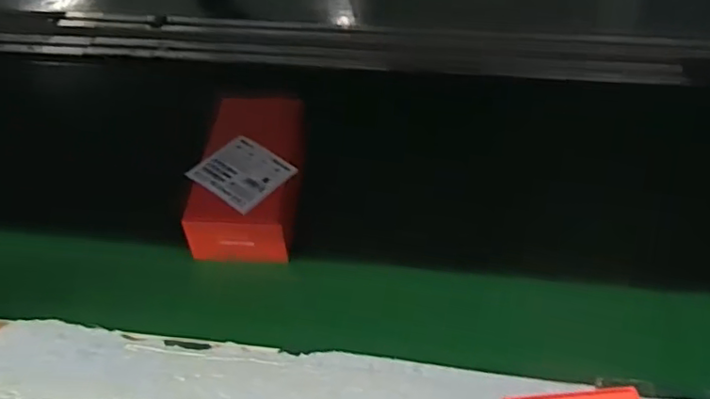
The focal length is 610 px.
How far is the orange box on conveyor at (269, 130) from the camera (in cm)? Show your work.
Endpoints: (258, 98), (230, 261)
Real span ≈ 16.3 cm
Span in the image = √((258 - 230)² + (261 - 98)²) = 165 px
Distance = focal length · real span / span in the image = 610 · 16.3 / 165 = 60.3 cm
